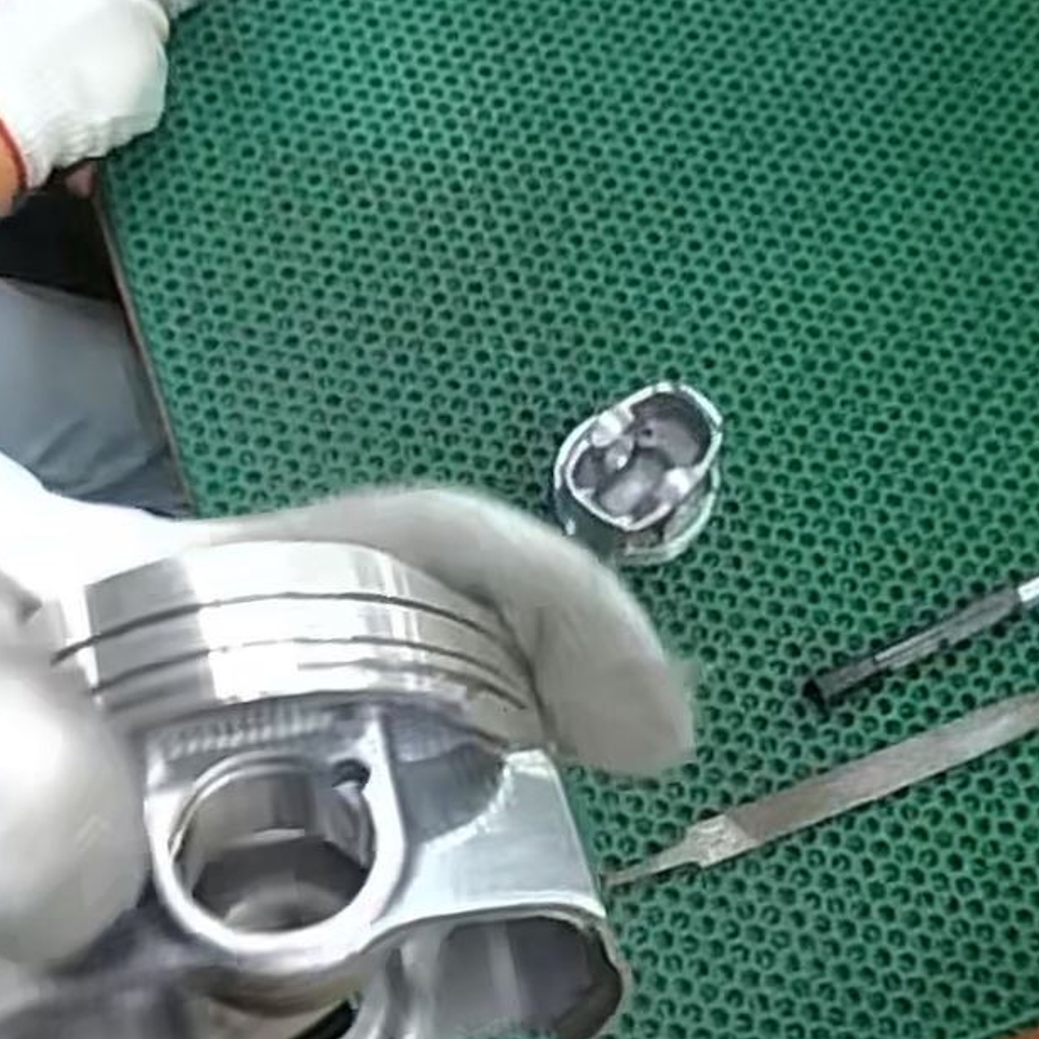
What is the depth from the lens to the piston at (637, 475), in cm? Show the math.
Edges: (648, 385), (648, 568)
Physical span parallel to the image plane ≈ 9.3 cm
Span in the image = 568 − 385 = 183 px
Focal length ≈ 1260 px
Distance from the camera = focal length × physical span / span in the image = 1260 × 9.3 / 183 = 64.0 cm
